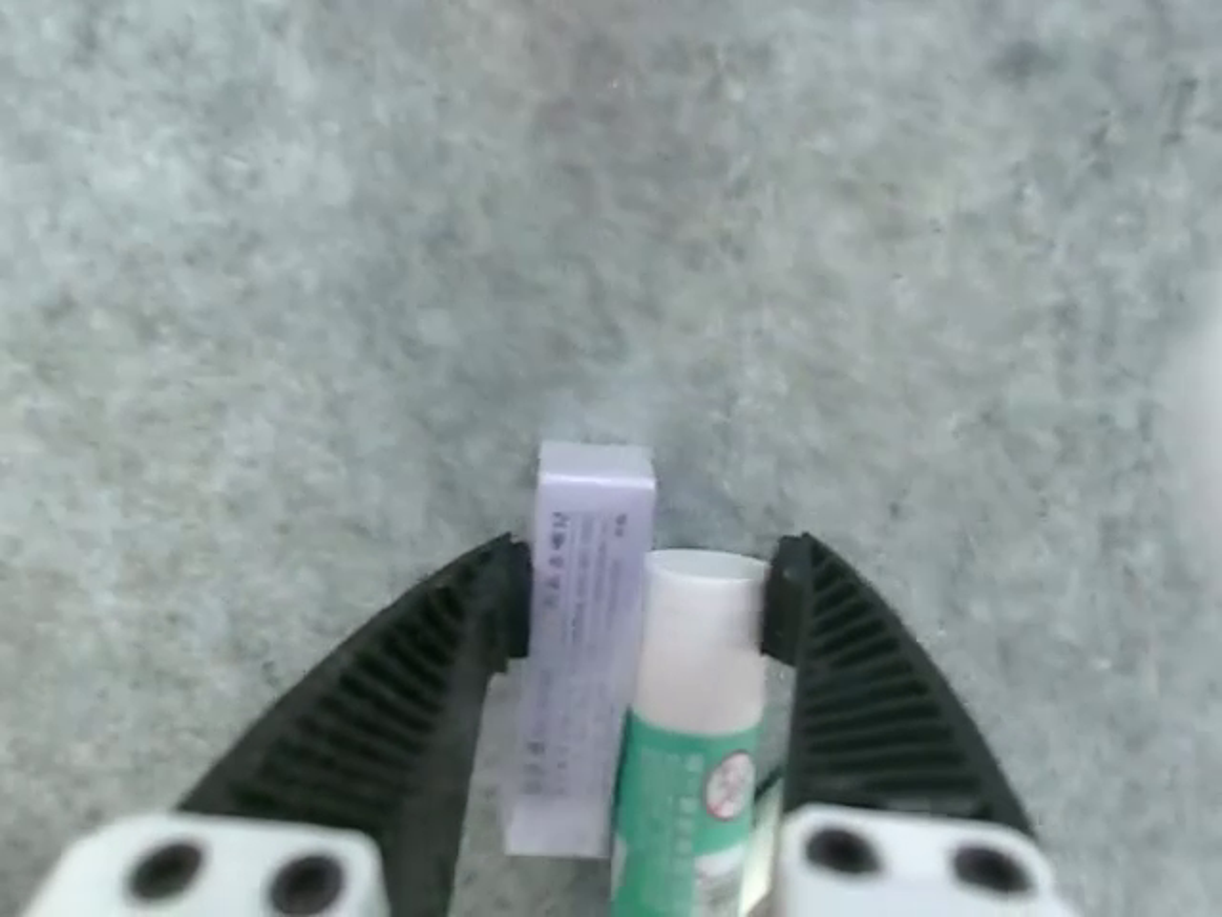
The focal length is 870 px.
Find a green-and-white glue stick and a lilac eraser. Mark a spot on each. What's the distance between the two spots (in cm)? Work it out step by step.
Green-and-white glue stick: at (692, 726), depth ~ 12.0 cm
Lilac eraser: at (583, 631), depth ~ 11.9 cm
Difference across the image ~ 2.0 cm
Depth difference = 12.0 - 11.9 = 0.1 cm
Total distance = sqrt(difference across the image**2 + depth difference**2) = sqrt(2.0**2 + 0.1**2) = 2.0 cm
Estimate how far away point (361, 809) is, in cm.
8.3
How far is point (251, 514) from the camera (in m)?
0.126
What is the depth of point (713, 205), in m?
0.113
